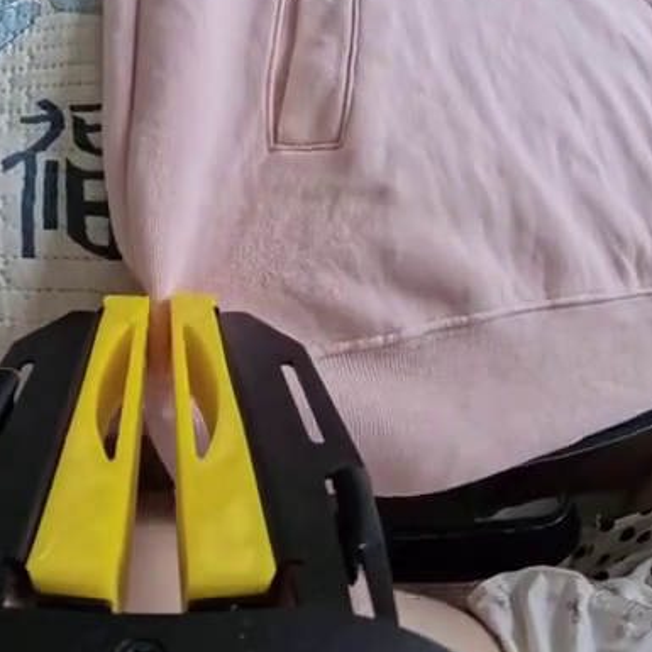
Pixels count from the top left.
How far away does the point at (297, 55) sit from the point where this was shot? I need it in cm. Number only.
27.2
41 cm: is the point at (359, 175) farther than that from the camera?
no
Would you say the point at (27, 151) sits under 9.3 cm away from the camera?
no
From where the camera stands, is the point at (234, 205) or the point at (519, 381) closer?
point at (234, 205)
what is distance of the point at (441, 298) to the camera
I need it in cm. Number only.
27.5
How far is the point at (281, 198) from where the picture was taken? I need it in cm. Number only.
25.3
